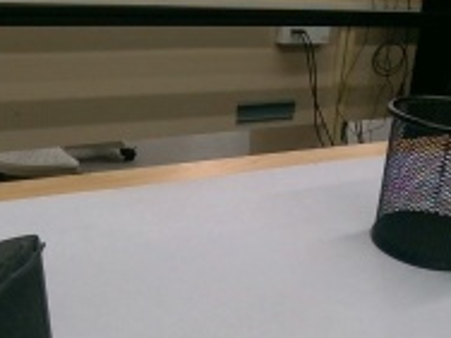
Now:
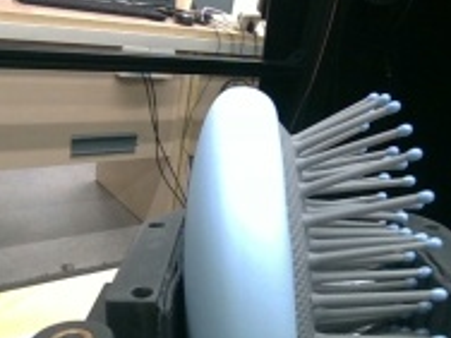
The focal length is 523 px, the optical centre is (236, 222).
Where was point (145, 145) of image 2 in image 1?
[302, 111]
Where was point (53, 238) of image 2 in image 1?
hidden
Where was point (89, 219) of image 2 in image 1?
hidden
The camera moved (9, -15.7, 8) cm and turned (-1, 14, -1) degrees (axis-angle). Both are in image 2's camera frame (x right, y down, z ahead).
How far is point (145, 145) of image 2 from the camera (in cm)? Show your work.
In image 1: (302, 111)
Lens distortion: small
Corrected for the turn = (302, 111) rotated by (1, -14, 1) degrees = (176, 102)
Shift in y = 102 − 145 = -43 px
Pixels from centre = 102 − 222 = -120 px
Depth = (focal length × move down − pixels from centre × move ahead) / shift = (523 × (-15.7) − (-120) × 8) / (-43) = (-8211.1 − (-960)) / (-43) = -7251.1 / (-43) = 168.6 cm
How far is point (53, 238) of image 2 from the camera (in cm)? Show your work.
In image 1: hidden, so can't triangulate
Depth by eye ≈ 177.3 cm
